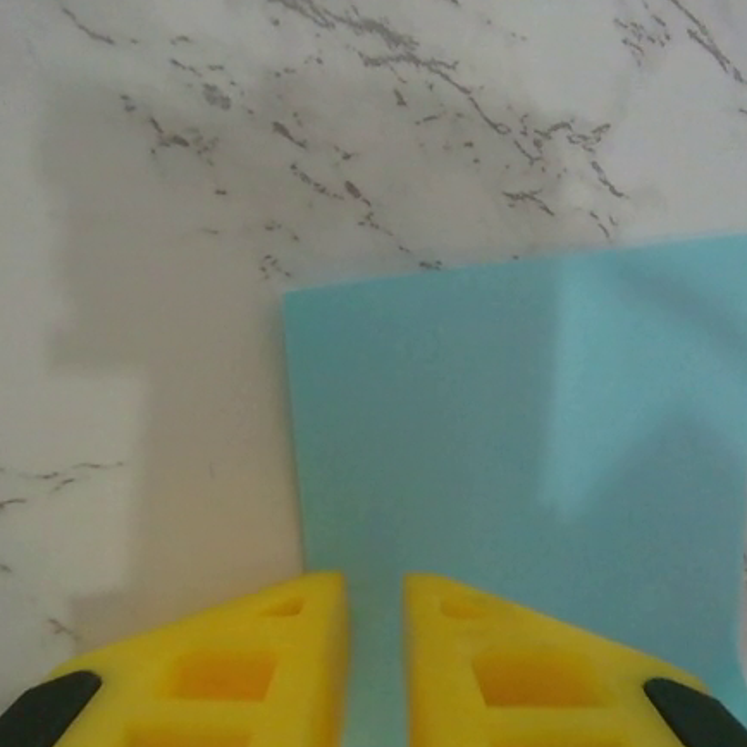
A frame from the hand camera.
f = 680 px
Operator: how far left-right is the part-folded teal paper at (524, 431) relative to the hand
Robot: right 0.023 meters
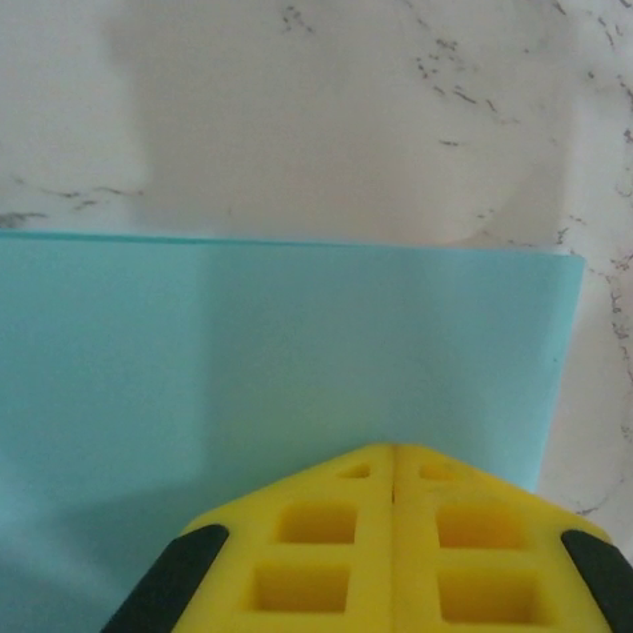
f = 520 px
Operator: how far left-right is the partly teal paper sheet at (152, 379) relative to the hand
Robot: left 0.032 meters
